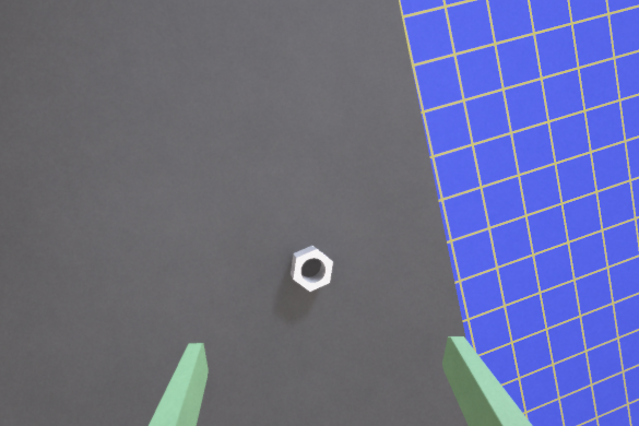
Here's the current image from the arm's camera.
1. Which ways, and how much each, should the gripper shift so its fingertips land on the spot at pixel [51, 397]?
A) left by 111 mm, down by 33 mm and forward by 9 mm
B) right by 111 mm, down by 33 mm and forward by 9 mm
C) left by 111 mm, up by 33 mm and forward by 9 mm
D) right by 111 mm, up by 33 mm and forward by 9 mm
A) left by 111 mm, down by 33 mm and forward by 9 mm
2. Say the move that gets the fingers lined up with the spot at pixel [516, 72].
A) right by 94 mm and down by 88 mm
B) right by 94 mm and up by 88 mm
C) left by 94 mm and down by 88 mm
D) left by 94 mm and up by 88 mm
B) right by 94 mm and up by 88 mm
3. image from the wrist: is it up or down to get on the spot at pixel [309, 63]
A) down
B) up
B) up
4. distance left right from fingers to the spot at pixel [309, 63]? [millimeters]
Left by 4 mm
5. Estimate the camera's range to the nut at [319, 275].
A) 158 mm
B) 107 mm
A) 158 mm
